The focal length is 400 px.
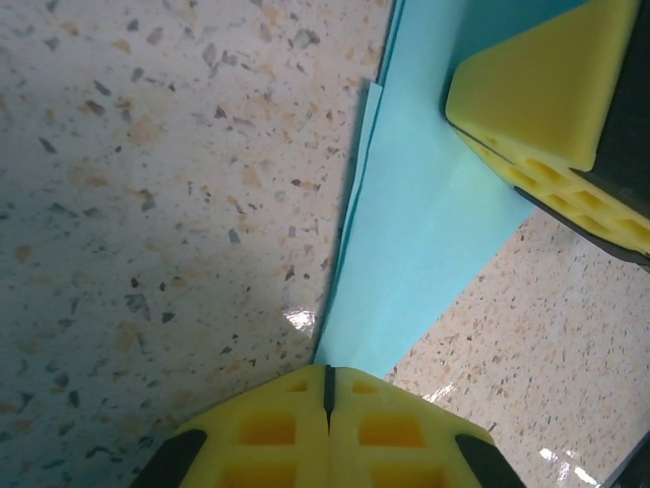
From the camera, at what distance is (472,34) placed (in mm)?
105

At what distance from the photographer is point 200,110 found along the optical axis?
0.070 metres

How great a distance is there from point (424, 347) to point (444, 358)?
0.012 meters

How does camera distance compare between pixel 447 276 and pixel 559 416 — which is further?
pixel 559 416

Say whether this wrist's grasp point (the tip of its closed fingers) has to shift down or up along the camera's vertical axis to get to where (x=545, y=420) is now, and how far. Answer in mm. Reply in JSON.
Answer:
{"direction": "down", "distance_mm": 45}

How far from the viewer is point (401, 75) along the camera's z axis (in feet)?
0.309

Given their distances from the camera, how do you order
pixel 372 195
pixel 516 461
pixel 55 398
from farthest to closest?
pixel 516 461, pixel 372 195, pixel 55 398

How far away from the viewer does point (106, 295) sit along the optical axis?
66 mm

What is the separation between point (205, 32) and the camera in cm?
6.8

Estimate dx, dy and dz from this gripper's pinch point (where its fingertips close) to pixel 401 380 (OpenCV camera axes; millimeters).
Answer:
(21, 5, 20)

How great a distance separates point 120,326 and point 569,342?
0.603ft

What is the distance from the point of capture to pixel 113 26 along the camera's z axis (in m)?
0.060

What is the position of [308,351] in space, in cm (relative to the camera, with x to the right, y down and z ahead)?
(-0.4, 2.5, 9.2)

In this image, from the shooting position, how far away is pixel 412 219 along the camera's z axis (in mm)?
104

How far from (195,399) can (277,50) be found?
0.230 feet

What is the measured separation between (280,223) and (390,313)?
0.138 ft

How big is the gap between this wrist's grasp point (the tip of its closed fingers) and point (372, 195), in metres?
0.047

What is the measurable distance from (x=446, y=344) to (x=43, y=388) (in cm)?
10.3

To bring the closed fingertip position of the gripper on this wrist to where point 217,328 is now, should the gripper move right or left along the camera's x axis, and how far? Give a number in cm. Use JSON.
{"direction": "left", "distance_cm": 2.2}

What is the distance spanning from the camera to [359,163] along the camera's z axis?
0.092 m

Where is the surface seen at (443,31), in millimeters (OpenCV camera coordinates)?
(30, -54, 99)

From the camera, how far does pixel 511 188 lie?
12.7 cm

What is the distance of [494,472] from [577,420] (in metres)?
0.186

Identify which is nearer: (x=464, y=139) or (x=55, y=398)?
(x=55, y=398)

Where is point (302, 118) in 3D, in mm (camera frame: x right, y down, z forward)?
(-5, -26, 81)

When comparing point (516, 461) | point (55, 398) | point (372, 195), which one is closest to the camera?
point (55, 398)
